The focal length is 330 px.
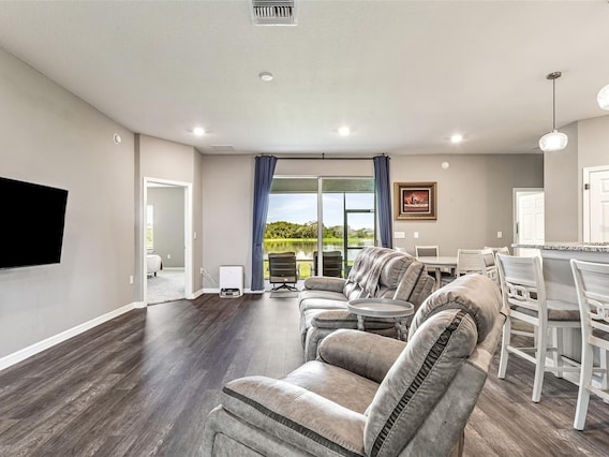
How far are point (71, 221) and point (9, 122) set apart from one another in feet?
3.97

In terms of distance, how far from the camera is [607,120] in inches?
184

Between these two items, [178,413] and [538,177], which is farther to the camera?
[538,177]

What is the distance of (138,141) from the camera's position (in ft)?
17.0

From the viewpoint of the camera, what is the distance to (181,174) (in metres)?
5.76

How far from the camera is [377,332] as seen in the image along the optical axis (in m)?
2.52

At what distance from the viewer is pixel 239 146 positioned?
595 centimetres

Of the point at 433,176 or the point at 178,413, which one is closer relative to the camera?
the point at 178,413

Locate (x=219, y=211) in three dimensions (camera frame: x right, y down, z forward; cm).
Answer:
(-173, -34, 653)

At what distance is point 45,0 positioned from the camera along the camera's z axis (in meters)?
2.22

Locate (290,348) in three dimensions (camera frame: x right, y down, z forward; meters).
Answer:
(-0.15, 1.24, 3.37)

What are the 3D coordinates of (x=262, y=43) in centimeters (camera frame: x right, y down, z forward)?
(-36, -156, 274)

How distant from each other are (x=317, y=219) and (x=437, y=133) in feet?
8.87

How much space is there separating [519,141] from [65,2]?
651 centimetres

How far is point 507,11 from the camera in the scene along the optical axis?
240cm

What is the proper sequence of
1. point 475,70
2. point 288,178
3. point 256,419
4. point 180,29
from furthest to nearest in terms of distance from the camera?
point 288,178 > point 475,70 > point 180,29 > point 256,419

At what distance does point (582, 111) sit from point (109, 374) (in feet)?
20.5

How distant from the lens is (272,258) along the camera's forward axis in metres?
6.27

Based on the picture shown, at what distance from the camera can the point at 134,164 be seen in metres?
5.17

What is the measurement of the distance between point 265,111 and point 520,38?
274 cm

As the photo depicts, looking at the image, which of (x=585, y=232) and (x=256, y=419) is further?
(x=585, y=232)

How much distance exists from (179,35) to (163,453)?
9.61 ft

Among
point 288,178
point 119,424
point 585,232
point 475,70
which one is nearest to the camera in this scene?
point 119,424
